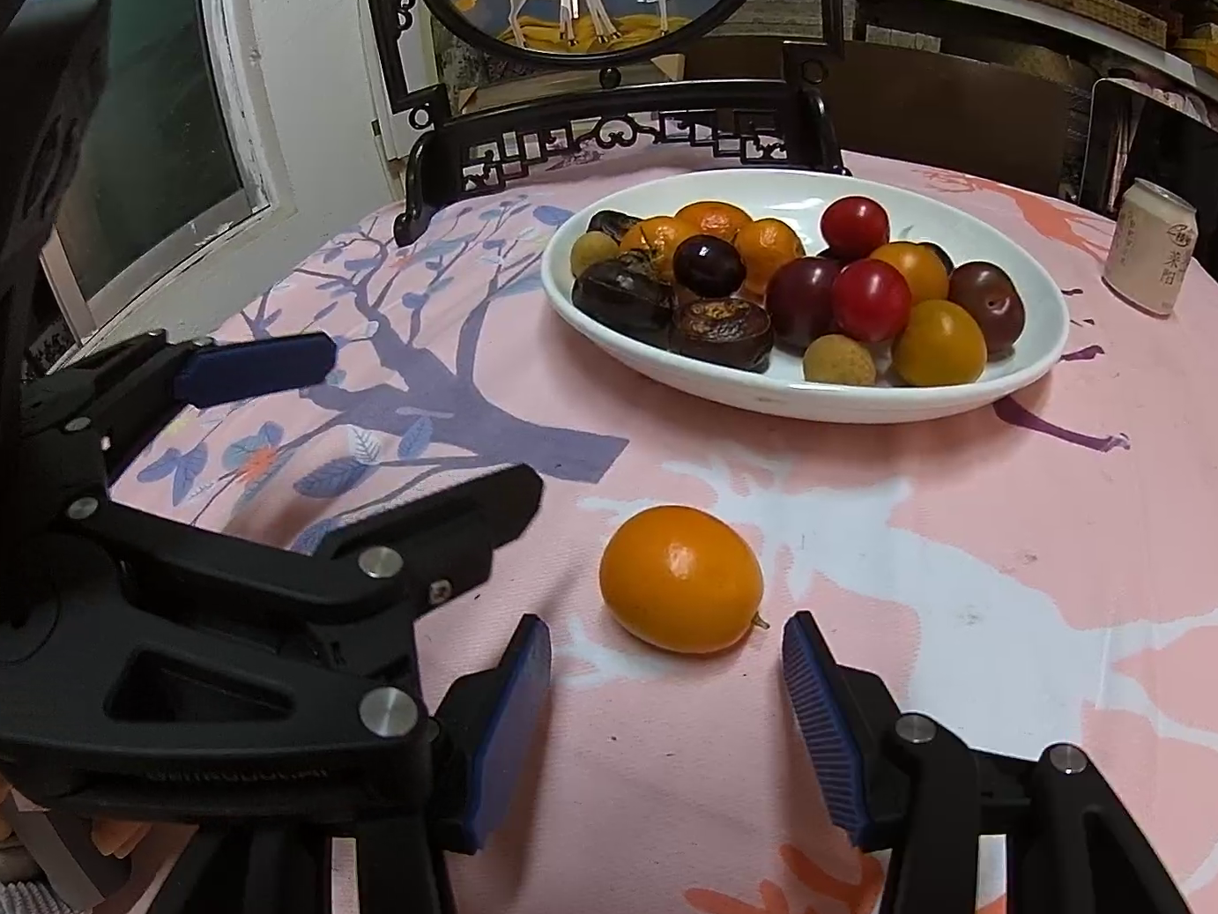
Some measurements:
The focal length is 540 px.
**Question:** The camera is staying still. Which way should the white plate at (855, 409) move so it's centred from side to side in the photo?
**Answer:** left

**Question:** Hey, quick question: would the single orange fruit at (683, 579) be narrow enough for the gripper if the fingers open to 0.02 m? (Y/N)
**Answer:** N

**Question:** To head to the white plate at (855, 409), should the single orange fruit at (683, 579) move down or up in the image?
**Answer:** up

